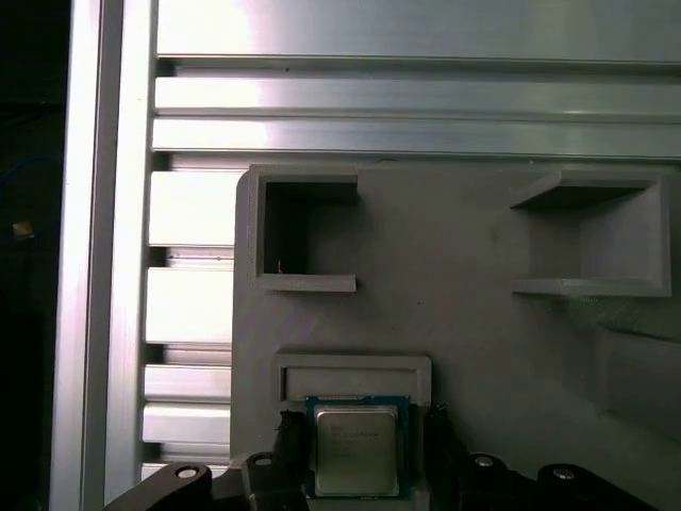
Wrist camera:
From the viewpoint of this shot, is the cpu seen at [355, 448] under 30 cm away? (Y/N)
Y
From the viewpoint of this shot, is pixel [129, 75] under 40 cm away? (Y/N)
Y
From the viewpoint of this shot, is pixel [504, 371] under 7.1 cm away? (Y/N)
N
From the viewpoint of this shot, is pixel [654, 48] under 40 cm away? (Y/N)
Y
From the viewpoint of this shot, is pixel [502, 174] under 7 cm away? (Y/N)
N
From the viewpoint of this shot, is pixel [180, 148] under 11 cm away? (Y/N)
N
